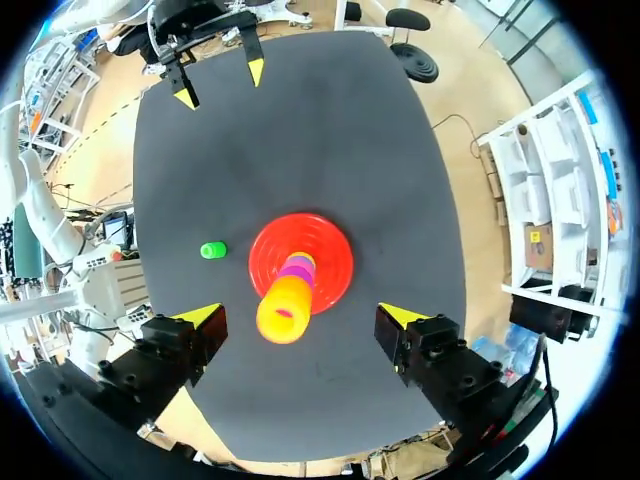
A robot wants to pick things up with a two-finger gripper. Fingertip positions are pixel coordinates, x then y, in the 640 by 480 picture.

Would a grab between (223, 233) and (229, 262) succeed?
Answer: No

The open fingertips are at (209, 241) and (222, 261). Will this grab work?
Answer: Yes

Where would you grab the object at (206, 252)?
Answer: [[214, 236], [218, 263]]

